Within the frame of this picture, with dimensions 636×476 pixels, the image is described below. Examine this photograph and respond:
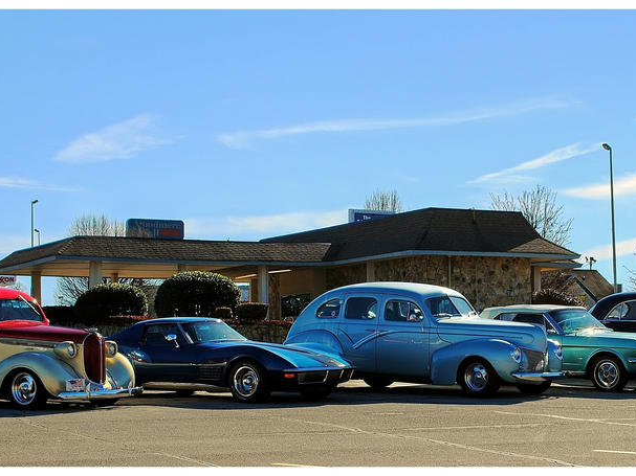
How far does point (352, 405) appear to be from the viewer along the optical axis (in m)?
15.1

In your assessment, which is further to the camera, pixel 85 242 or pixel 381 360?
pixel 85 242

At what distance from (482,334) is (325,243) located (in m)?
25.8

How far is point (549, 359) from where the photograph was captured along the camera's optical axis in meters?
17.0

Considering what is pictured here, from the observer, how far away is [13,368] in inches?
556

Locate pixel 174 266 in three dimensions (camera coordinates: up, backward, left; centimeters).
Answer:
(-108, -4138, 546)

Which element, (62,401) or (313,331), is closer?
(62,401)

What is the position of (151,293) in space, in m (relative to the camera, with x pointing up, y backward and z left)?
(-3.50, -68.63, 10.50)

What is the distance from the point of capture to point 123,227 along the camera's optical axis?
6790cm

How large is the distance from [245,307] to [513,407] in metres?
19.1

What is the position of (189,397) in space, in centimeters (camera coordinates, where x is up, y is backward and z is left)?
(-246, -1678, 199)

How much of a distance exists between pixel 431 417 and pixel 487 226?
2522 cm

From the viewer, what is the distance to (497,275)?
37.2m

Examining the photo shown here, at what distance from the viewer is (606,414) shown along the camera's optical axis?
45.1 ft

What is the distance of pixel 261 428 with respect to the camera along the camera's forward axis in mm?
12001

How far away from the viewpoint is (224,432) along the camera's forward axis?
38.0ft

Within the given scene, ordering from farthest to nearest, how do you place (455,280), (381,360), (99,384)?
(455,280) → (381,360) → (99,384)

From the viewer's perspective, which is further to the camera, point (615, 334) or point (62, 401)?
point (615, 334)

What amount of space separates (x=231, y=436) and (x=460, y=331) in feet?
22.0

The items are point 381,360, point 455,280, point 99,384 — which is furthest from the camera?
point 455,280

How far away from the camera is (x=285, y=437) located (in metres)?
11.2

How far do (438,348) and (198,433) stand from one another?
652 cm

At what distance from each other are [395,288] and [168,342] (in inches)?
157
